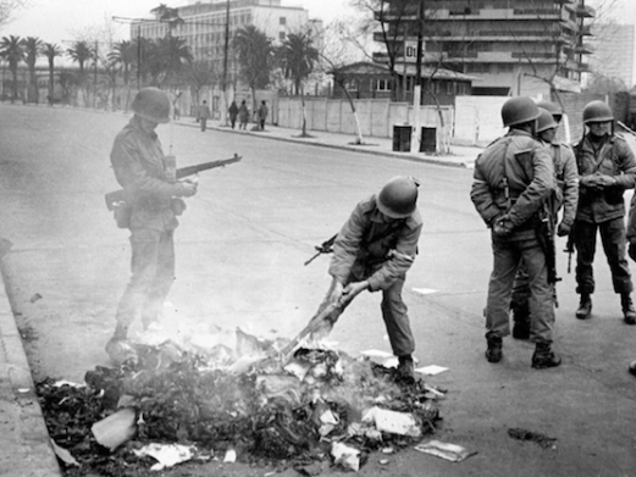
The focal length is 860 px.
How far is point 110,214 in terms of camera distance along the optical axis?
13.8 meters

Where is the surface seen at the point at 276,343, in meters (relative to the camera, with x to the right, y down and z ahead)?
(-0.28, 0.70, 5.73)

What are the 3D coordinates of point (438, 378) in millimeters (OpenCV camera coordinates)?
(841, 977, 5986)

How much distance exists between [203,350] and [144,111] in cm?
179

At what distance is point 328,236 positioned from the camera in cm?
1207

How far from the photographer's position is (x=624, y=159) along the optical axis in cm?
764

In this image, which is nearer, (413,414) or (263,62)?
(413,414)

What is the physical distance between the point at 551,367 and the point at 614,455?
1.64 meters

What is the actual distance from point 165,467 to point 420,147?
2730cm

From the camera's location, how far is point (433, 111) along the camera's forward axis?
41083mm

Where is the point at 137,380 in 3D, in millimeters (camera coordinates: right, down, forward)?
(-1054, 826, 5028)

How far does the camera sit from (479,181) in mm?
6557

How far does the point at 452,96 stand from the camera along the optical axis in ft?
215

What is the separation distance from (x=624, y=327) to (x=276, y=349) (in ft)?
11.6

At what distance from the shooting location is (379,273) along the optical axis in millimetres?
5442

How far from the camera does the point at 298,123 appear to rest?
56.0 m

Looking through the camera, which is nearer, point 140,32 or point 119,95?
point 140,32

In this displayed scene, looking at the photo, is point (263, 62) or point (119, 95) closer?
point (119, 95)

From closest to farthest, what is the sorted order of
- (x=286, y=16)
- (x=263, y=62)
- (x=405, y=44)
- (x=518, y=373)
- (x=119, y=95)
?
(x=518, y=373)
(x=405, y=44)
(x=119, y=95)
(x=263, y=62)
(x=286, y=16)

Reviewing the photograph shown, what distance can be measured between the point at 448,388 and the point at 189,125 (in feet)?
160

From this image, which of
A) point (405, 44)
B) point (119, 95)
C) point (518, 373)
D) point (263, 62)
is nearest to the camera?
point (518, 373)

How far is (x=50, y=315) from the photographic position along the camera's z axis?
7640mm

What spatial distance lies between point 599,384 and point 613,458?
1340 millimetres
